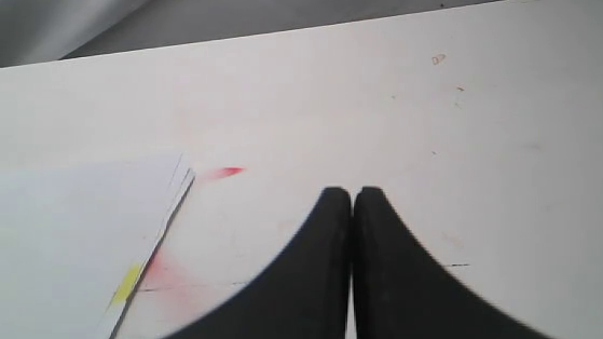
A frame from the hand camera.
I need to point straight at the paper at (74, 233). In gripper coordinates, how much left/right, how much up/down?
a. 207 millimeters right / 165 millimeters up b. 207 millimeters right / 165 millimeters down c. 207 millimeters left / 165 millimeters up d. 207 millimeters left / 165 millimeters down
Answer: d
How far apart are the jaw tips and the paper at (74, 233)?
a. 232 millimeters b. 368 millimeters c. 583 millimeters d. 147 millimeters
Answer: b
